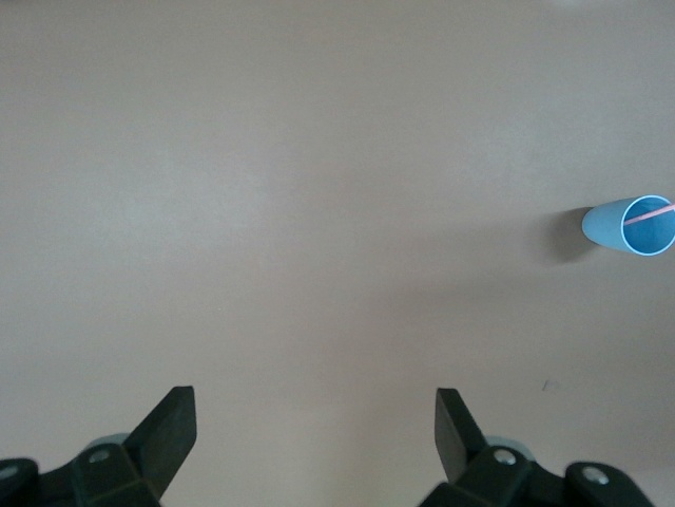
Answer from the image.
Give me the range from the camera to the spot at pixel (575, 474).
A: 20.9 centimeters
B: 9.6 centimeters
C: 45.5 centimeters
B
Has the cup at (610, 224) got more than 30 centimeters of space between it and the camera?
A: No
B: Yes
B
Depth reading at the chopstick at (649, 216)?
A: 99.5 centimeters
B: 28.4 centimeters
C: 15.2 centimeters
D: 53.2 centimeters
D
